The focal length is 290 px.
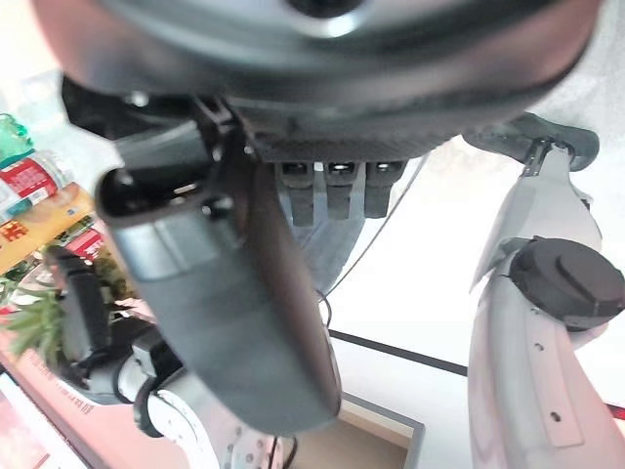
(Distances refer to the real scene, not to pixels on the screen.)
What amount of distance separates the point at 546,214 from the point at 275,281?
1.253ft

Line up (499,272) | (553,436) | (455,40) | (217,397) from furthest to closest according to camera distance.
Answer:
(499,272) → (553,436) → (217,397) → (455,40)

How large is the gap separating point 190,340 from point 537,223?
14.72 inches

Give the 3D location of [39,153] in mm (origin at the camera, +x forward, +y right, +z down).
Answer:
(428, -399, -130)

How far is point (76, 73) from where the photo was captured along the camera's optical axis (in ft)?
0.147

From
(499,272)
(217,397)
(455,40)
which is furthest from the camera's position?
(499,272)

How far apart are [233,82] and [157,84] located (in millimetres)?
12

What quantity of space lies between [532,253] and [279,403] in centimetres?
28.8

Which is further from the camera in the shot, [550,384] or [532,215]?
[532,215]

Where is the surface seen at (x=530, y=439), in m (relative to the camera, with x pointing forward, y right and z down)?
(0.183, 0.137, 0.123)

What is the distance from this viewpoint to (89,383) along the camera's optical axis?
0.245 m

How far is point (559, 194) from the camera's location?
0.372m

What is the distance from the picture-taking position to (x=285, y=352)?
0.207ft

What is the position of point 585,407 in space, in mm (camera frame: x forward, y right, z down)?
(194, 183, 111)

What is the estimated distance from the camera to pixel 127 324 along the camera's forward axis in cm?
26.7

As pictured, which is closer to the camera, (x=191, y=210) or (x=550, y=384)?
(x=191, y=210)

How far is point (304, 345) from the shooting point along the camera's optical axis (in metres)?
0.067

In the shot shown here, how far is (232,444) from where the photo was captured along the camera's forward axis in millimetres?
209

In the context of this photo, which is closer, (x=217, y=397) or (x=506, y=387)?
(x=217, y=397)

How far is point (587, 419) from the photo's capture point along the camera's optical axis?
0.188 m

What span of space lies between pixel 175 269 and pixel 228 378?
30mm

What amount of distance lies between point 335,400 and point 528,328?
223mm

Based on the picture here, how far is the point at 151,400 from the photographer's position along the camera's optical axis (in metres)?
0.203
